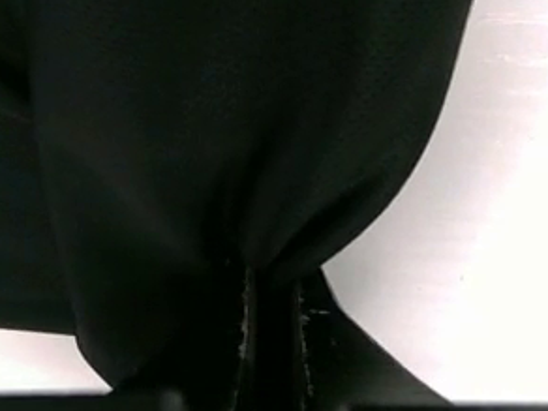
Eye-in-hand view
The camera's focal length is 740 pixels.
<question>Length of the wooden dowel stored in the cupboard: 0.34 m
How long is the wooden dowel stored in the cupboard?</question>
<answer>The wooden dowel is 0.34 m long.</answer>
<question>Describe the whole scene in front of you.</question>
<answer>A large piece of dark, nearly black fabric fills most of the view, with soft folds gathering towards the bottom centre. A bright, pale surface shows on the right and in the lower left corner. The bottom edge is dark and hard to make out.</answer>
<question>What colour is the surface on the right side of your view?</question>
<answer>The surface on the right is white or very pale.</answer>
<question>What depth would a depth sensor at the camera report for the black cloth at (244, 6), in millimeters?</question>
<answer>114</answer>
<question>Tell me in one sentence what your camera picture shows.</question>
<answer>It shows a close-up of dark fabric bunched into folds over a bright, pale surface.</answer>
